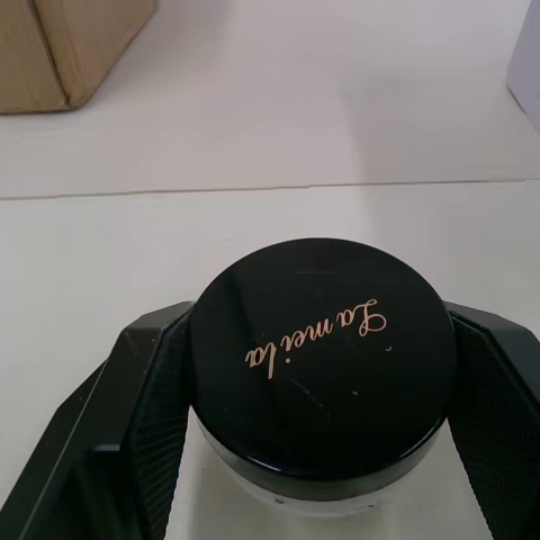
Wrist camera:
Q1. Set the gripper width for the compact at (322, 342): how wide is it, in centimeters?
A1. approx. 4.4 cm

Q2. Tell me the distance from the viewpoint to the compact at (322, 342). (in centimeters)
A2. approx. 7.5 cm

